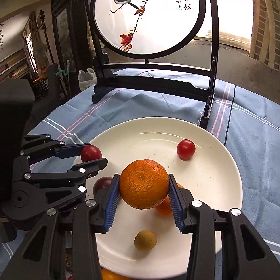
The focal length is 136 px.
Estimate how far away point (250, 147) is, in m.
0.218
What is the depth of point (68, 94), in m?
1.598
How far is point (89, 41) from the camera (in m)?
0.821
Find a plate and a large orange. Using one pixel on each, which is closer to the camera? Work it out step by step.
Plate: pixel (216, 182), depth ≈ 17.4 cm
Large orange: pixel (144, 184), depth ≈ 10.1 cm
Comparison: 10.1 < 17.4
Closer to the camera: large orange
